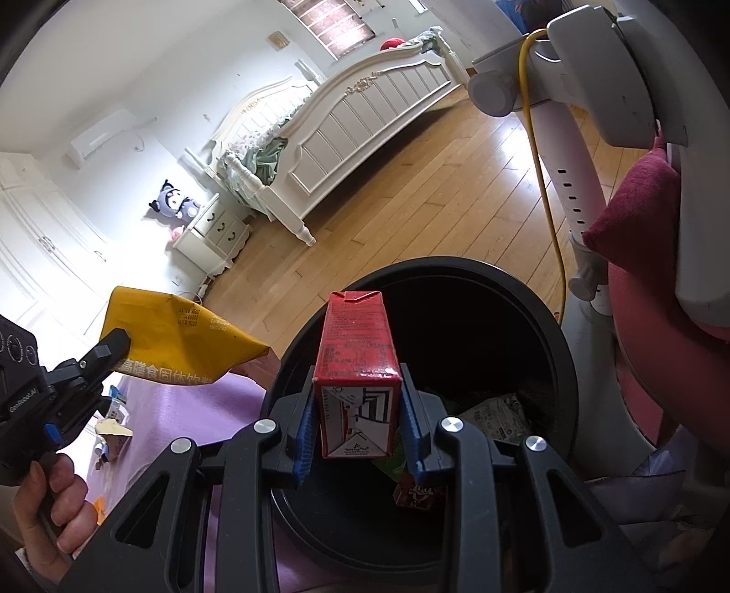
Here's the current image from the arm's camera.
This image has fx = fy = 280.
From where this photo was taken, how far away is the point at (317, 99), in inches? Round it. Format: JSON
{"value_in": 50}
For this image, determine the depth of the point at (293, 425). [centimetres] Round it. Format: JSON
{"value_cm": 8}
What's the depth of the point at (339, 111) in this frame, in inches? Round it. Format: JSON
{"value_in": 54}
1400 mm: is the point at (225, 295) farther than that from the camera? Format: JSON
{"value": true}
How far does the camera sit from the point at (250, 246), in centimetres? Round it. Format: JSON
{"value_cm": 251}
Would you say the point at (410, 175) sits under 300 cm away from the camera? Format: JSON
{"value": true}
